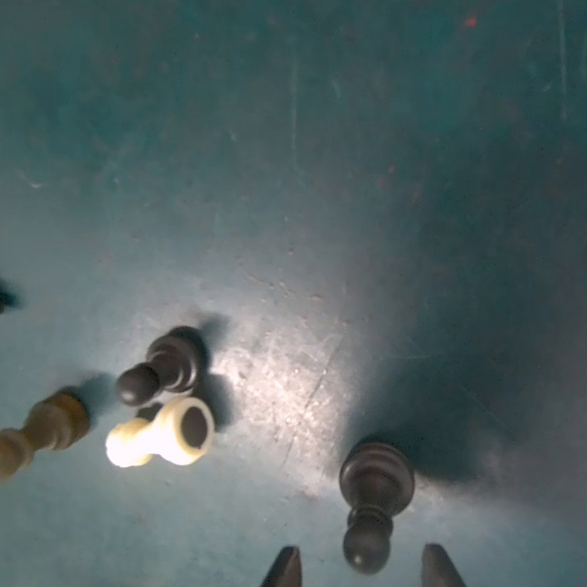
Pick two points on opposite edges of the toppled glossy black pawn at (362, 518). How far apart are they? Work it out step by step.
Real size ≈ 3.3 cm
Edges: (346, 559), (392, 444)
Size in pixels = sqrt((392 - 346)^2 + (559 - 444)^2) = 124 px
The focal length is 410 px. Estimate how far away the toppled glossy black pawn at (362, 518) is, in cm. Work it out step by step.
Distance from the camera = focal length * real size / size in pixels = 410 * 3.3 / 124 = 10.9 cm
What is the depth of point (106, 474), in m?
0.139
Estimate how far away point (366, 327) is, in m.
0.112
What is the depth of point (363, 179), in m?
0.103
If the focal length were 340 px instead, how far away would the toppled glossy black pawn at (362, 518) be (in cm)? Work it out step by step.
Distance from the camera = focal length * real size / size in pixels = 340 * 3.3 / 124 = 9.0 cm
